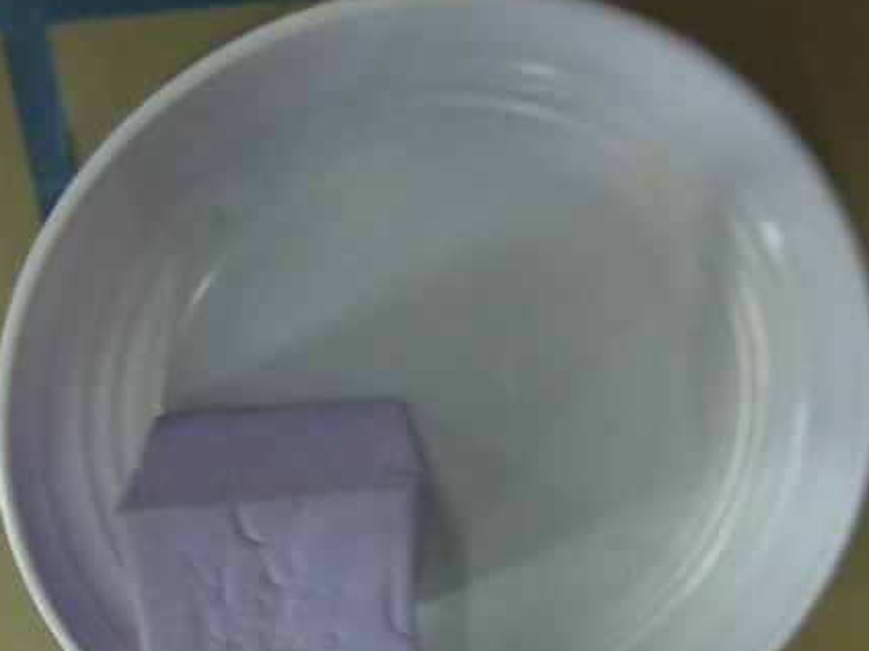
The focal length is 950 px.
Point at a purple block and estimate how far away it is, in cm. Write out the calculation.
Position in the image: (268, 520)
Edges: (136, 597), (414, 578)
Span in the image = sqrt((414 - 136)**2 + (597 - 578)**2) = 279 px
True span ~ 5.3 cm
Depth = focal length * true span / span in the image = 950 * 5.3 / 279 = 18.0 cm
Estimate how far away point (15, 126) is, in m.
0.204
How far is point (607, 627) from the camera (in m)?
0.260
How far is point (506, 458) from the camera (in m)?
0.240
